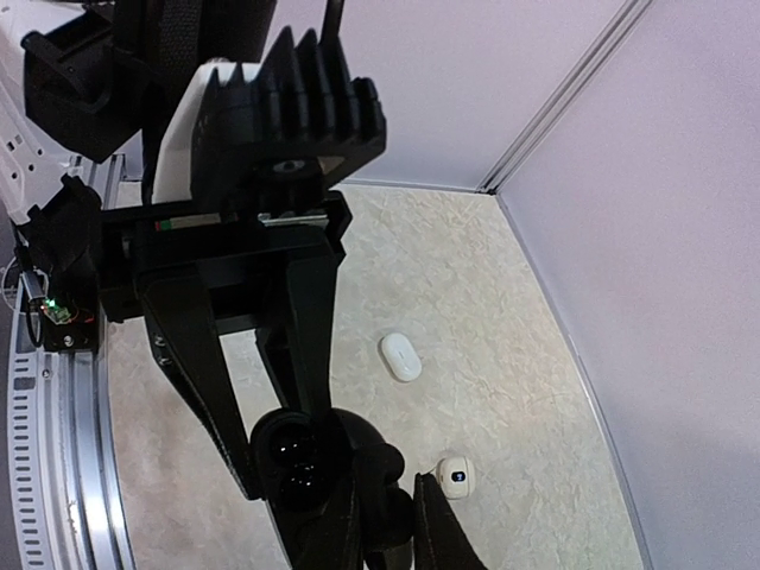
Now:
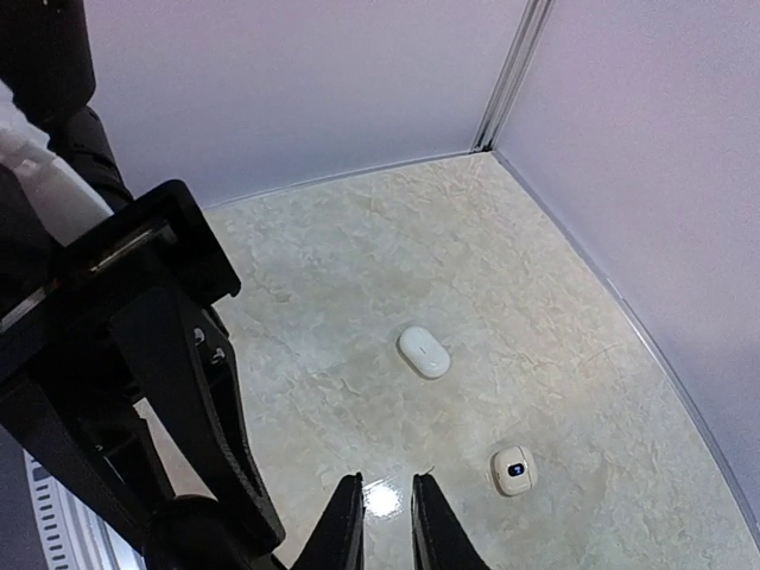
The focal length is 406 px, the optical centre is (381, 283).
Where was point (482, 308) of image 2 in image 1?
[457, 332]
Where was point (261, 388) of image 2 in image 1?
[253, 354]
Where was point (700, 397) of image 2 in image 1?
[627, 457]
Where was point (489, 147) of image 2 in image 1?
[494, 192]
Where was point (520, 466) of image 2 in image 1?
[462, 474]
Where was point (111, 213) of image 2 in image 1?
moved
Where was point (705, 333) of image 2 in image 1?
[644, 402]
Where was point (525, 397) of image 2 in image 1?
[477, 417]
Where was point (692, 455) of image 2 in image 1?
[610, 505]
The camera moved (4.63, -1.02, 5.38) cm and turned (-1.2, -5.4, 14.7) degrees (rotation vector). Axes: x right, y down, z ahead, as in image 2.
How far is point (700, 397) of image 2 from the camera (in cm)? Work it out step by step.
Match in image 1: (627, 457)
Lens distortion: too large to triangulate
Depth ≈ 48.9 cm
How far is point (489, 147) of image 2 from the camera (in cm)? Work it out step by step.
Match in image 1: (494, 192)
Lens distortion: too large to triangulate
Depth ≈ 77.9 cm
